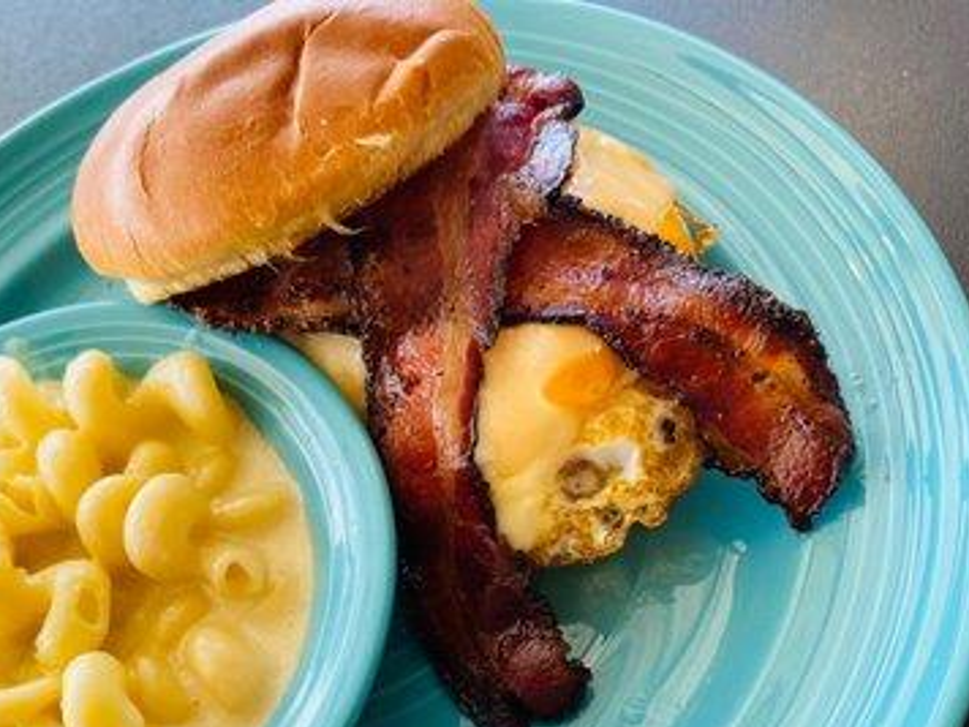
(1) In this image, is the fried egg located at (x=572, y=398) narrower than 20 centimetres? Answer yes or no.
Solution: yes
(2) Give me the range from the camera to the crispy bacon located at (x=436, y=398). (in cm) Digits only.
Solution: 44.4
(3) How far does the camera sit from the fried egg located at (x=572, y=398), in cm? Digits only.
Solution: 43.8
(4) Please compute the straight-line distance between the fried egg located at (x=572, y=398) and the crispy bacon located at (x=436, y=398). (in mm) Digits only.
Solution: 29
